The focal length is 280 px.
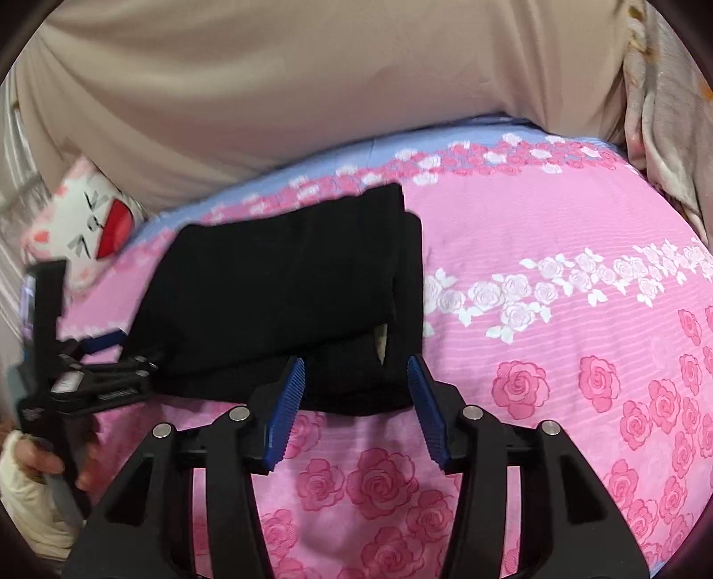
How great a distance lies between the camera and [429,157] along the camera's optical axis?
331 mm

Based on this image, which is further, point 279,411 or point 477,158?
point 477,158

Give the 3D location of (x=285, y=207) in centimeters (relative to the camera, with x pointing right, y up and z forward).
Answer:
(-9.5, 11.7, 36.3)

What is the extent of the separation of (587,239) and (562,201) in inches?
2.34

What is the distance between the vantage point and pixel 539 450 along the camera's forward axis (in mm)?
57

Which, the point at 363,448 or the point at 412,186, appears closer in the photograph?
the point at 363,448

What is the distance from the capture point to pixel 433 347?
15.4cm

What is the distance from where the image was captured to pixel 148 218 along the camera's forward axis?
0.470m

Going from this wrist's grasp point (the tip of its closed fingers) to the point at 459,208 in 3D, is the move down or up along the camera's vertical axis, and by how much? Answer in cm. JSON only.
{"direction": "up", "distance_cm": 11.5}

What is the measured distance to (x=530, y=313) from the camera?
14.7 cm

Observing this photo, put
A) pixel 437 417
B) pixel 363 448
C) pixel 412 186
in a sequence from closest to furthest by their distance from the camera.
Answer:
1. pixel 437 417
2. pixel 363 448
3. pixel 412 186

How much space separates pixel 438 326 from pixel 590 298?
11.5 cm

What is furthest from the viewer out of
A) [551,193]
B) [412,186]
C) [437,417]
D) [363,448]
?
[412,186]

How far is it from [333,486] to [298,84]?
47.1 cm

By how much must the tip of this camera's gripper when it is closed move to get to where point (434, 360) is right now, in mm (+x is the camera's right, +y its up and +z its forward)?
(45, -3, 19)

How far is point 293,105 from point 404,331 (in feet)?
1.293

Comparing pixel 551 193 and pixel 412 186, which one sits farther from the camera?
pixel 412 186

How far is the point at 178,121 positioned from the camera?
1.034 feet

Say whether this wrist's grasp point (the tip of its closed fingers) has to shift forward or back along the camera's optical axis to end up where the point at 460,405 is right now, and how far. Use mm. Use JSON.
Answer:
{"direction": "back", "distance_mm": 47}

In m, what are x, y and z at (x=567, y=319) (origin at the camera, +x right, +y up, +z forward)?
(0.135, -0.018, 0.135)

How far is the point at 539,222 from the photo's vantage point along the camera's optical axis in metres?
0.197

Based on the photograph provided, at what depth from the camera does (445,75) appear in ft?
1.044

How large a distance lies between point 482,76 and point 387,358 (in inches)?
18.49

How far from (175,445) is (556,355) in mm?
184

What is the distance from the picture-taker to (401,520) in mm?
96

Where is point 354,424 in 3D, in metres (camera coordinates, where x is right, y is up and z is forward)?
(0.000, -0.073, 0.139)

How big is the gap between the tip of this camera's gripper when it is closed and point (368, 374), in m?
0.017
